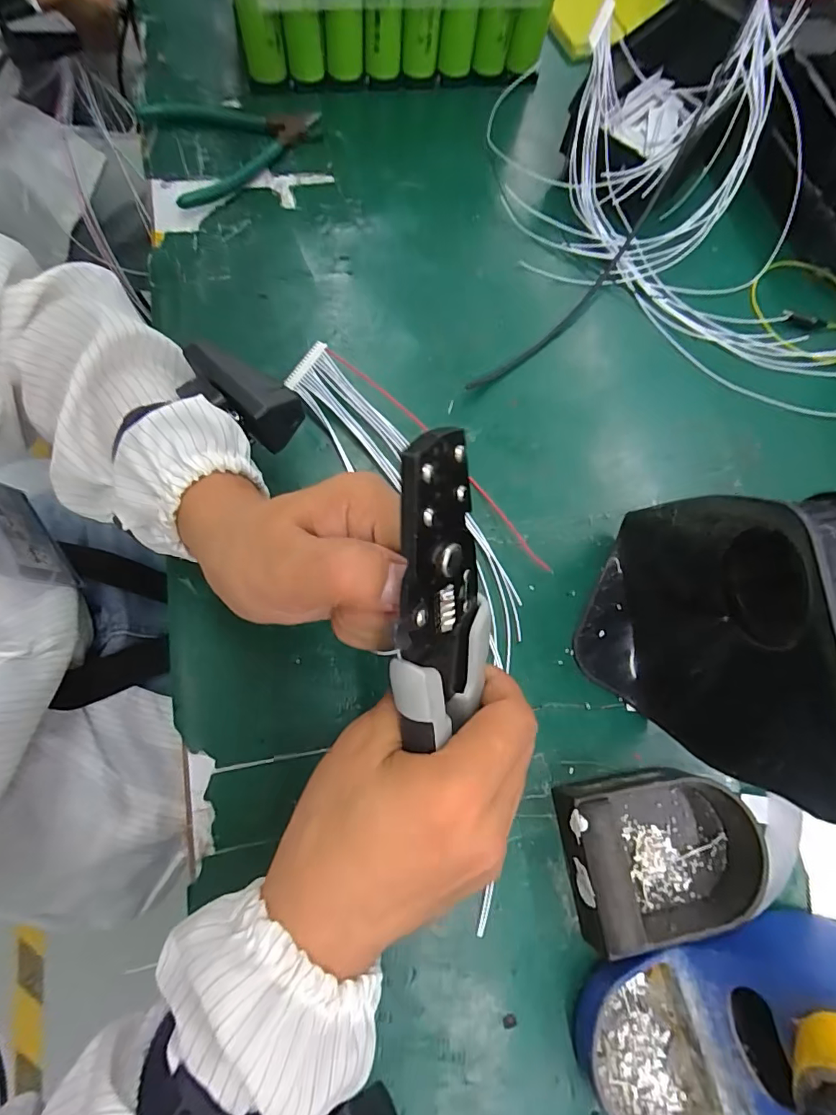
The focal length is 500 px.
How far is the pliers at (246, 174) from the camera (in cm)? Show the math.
Edge pixels: (137, 116), (320, 116)
Physical size parallel to the image plane ≈ 15.3 cm
Apparent size = 320 - 137 = 183 px
Depth = focal length · physical size / apparent size = 500 · 15.3 / 183 = 41.8 cm
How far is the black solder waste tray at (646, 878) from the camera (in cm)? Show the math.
Edge pixels: (568, 877), (762, 838)
Physical size parallel to the image plane ≈ 10.7 cm
Apparent size = √((762 - 568)² + (877 - 838)²) = 198 px
Depth = focal length · physical size / apparent size = 500 · 10.7 / 198 = 27.0 cm
